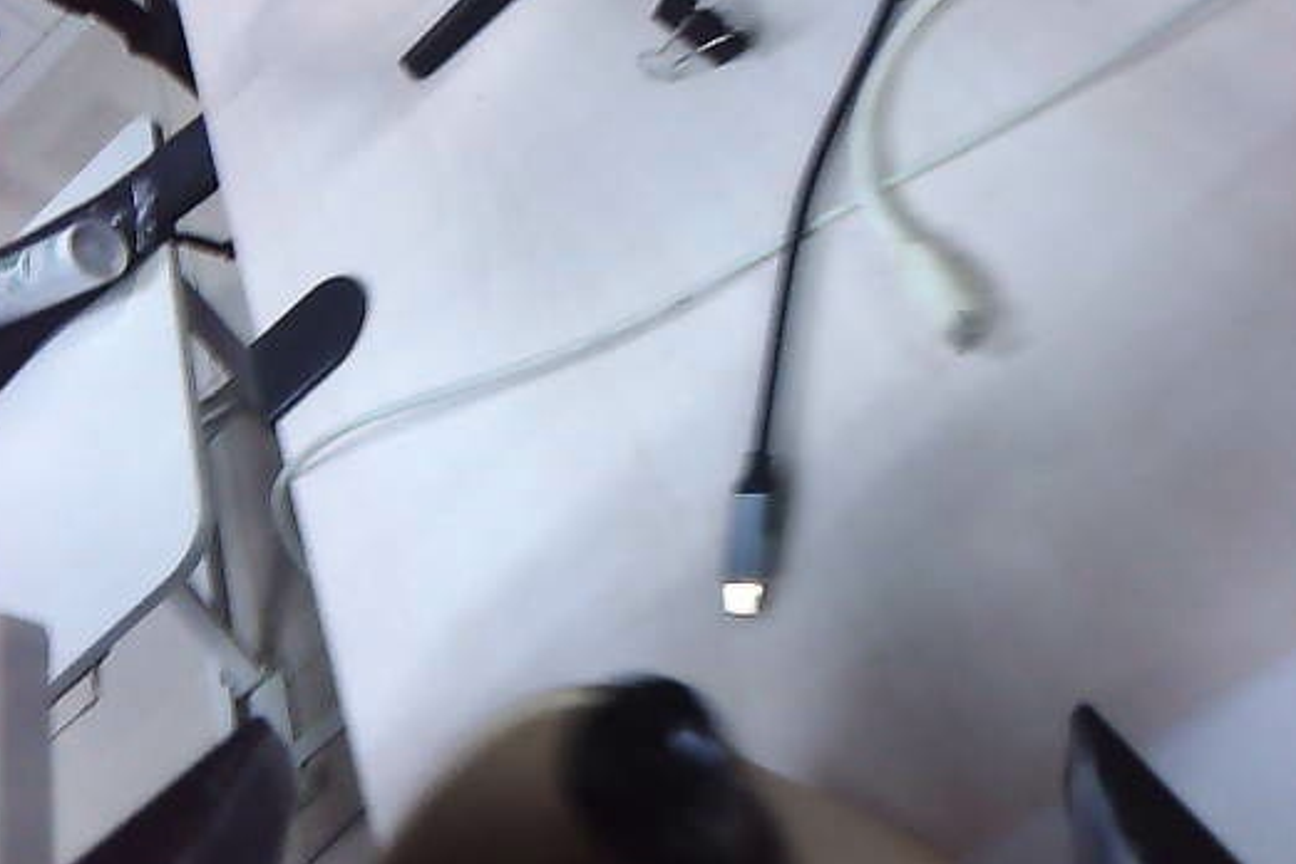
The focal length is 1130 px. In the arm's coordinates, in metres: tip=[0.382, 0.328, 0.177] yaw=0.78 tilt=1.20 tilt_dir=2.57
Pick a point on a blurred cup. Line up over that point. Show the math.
Blurred cup: at (502, 825)
Spot straight below the gripper: below the picture
Offset right in the picture ≈ -0.064 m
Offset up in the picture ≈ 0.003 m
Picture right, in the arm's axes = (cos(yaw), sin(yaw)) = (cos(0.78), sin(0.78)) = (0.711, 0.703)
Picture up, in the arm's axes = (-sin(yaw), cos(yaw)) = (-0.703, 0.711)
Move = offset right * picture right + offset up * picture up = -0.064 * (0.711, 0.703) + 0.003 * (-0.703, 0.711) = (-0.048, -0.043) m
Goal = tip + move = (0.382, 0.328) + (-0.048, -0.043) = (0.334, 0.285) m
Length of the move = sqrt((-0.048)^2 + (-0.043)^2) = 0.064 m
Lined up to begin with (within 0.02 m)? 0.064 >= 0.02, so no
